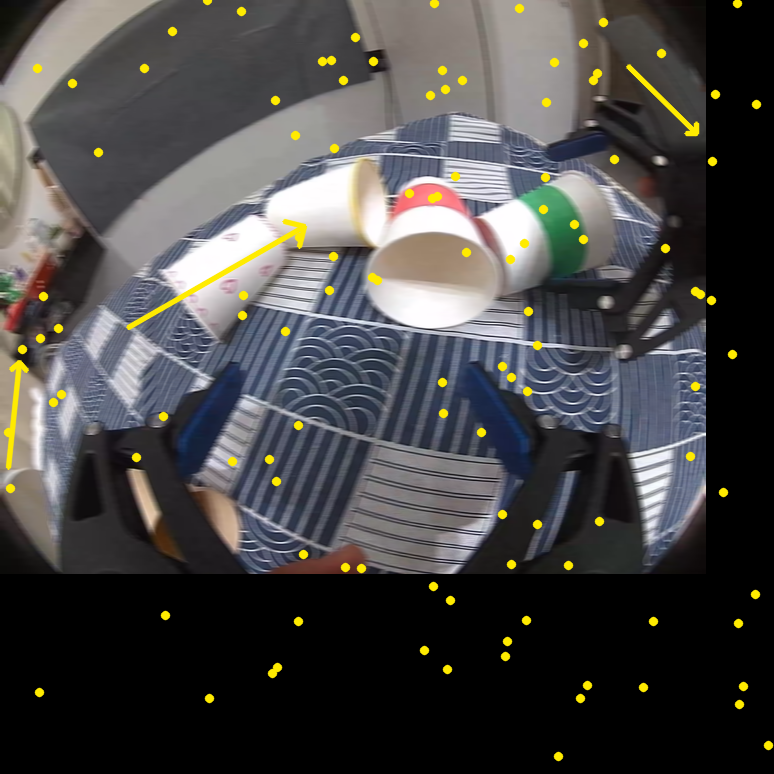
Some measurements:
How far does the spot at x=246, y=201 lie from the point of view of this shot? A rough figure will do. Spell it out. thirty-four centimetres
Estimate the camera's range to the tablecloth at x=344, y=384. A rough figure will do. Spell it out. sixteen centimetres
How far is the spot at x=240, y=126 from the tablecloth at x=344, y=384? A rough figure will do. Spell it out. eighty-five centimetres
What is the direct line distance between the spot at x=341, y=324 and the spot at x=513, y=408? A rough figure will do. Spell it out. thirteen centimetres
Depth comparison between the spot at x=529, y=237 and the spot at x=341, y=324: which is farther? the spot at x=341, y=324
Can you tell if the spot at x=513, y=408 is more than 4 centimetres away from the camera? yes
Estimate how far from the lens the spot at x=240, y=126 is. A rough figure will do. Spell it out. sixty-nine centimetres
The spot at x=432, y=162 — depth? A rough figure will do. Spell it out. twenty-eight centimetres
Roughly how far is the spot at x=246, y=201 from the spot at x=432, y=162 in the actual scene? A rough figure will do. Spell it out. twenty-five centimetres
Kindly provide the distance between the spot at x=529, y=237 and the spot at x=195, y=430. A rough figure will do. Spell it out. seventeen centimetres
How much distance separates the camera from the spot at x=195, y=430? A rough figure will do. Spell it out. seven centimetres
